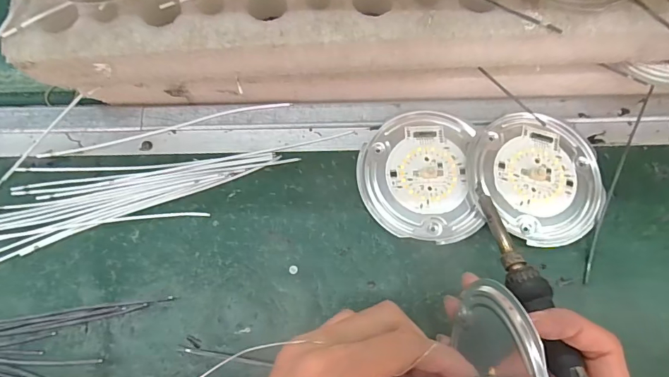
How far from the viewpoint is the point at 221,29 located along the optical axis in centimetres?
26.2

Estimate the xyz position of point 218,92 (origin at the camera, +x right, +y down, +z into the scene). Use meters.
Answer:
(-0.091, -0.075, 0.322)

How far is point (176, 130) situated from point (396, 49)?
0.18 m

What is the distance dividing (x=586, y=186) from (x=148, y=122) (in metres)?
0.35

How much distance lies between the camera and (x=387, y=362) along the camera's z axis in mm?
180

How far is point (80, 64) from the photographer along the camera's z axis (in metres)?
0.27

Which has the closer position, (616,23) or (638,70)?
(616,23)

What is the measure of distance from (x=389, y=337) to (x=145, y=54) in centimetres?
22.7

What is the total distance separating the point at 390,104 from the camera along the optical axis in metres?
0.34

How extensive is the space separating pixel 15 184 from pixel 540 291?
370mm

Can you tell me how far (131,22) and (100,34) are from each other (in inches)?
0.80

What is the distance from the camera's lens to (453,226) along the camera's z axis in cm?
30.5

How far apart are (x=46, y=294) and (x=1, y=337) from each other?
3.8 cm

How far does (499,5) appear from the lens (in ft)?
0.89

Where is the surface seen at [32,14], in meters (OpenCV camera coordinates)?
(-0.203, -0.117, 0.276)

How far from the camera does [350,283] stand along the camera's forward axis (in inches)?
11.67

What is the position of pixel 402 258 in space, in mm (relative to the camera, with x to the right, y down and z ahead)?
(50, 51, 301)

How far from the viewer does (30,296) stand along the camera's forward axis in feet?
0.96

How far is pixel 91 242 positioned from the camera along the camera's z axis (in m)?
0.30

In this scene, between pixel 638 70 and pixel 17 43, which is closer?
pixel 17 43

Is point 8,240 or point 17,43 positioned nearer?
point 17,43
